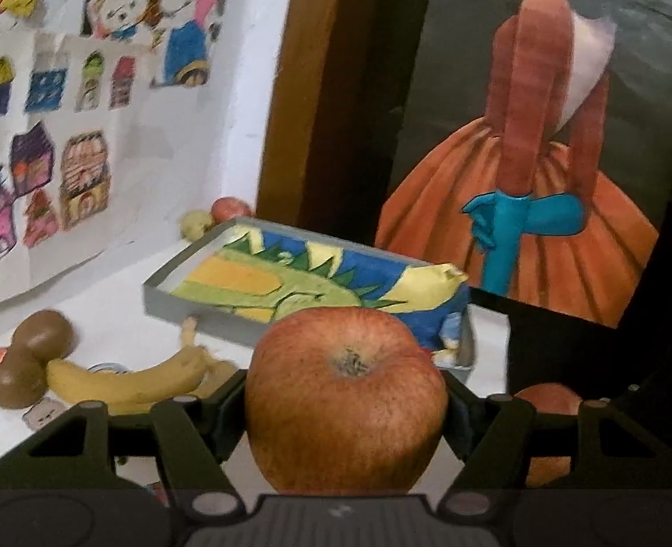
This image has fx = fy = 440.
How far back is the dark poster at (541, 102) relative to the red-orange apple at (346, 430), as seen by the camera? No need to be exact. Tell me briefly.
62 centimeters farther.
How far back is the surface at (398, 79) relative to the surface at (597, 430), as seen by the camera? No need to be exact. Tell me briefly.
70 centimeters farther.
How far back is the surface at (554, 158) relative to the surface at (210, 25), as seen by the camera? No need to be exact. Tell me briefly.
22 centimeters farther.
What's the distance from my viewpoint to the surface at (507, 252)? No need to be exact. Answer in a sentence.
The depth is 84 centimeters.
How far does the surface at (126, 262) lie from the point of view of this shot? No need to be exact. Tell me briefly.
53 centimeters.
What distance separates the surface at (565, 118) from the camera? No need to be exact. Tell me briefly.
Roughly 71 centimeters.
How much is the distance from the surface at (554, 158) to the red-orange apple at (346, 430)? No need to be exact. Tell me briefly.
approx 82 centimeters
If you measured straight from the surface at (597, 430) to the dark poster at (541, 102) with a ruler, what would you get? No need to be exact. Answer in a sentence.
I get 81 centimeters.
